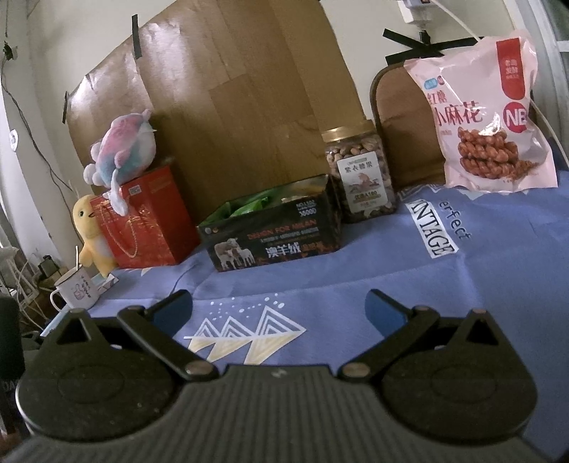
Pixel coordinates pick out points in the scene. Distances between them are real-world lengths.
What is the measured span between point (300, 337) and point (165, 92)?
53.7 centimetres

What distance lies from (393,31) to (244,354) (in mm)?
541

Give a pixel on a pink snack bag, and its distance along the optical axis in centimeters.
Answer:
(487, 125), 26.0 centimeters

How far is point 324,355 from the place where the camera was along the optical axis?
0.20m

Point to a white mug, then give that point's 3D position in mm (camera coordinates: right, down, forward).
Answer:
(76, 290), at (-427, 134, 434)

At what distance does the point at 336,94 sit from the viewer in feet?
1.40

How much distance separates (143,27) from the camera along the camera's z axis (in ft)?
1.36

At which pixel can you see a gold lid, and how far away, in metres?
[348, 131], 0.376 metres

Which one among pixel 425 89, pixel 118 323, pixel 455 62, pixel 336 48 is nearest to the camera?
pixel 118 323

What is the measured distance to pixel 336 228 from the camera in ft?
1.17

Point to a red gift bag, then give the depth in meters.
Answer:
(149, 221), 0.484 meters

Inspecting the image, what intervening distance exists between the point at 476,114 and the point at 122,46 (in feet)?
2.38

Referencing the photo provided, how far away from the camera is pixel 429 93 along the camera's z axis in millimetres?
334

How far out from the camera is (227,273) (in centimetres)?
39.6

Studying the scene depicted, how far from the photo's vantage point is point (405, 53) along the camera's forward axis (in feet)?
1.17

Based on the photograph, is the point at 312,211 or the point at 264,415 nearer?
the point at 264,415

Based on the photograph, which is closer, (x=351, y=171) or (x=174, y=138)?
(x=351, y=171)

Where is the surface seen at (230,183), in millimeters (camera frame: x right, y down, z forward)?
(-99, -93, 552)

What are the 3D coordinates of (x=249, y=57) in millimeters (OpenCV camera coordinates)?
(-52, -314, 417)

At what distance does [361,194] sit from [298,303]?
0.21 meters

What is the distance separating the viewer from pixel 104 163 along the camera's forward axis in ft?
1.40
